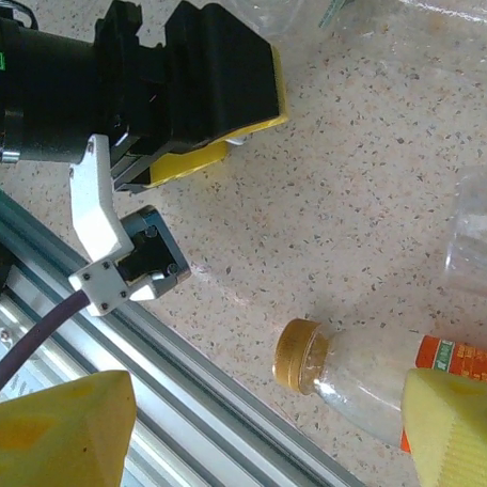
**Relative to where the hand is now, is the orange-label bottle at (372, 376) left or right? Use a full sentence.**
The lateral correction needed for the orange-label bottle at (372, 376) is to the right.

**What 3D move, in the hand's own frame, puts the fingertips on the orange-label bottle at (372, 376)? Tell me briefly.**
It's 52mm right, 79mm down and 83mm forward.

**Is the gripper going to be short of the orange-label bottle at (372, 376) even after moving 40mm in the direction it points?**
yes

